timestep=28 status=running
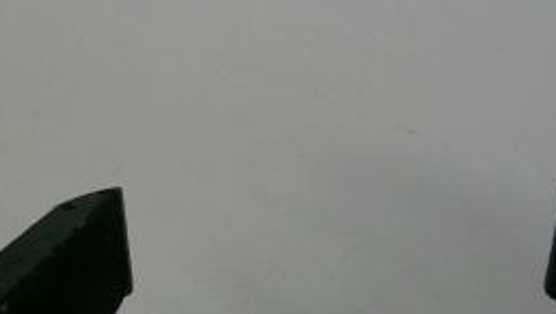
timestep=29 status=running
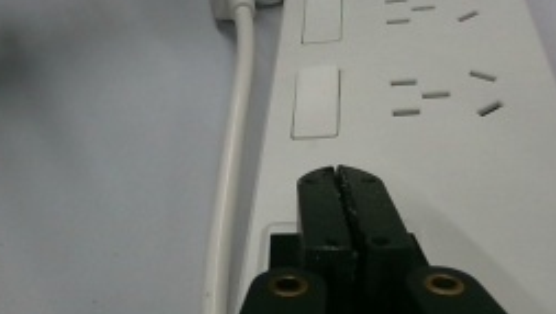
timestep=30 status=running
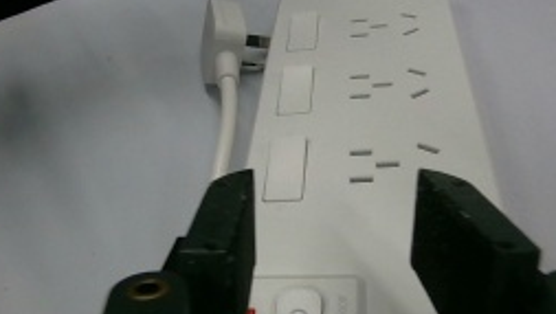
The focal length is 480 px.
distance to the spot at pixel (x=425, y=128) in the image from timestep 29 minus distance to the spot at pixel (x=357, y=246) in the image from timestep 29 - 2 inches
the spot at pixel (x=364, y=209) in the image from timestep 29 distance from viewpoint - 3 inches
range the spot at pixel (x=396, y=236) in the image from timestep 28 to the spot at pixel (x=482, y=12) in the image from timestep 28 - 6 inches
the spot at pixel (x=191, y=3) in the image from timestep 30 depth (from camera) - 13 inches
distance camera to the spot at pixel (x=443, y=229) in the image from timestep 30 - 3 inches
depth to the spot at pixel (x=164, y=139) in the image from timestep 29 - 7 inches
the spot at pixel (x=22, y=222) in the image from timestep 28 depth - 7 inches
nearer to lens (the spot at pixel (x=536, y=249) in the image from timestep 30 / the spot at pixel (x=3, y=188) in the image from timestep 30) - the spot at pixel (x=536, y=249) in the image from timestep 30
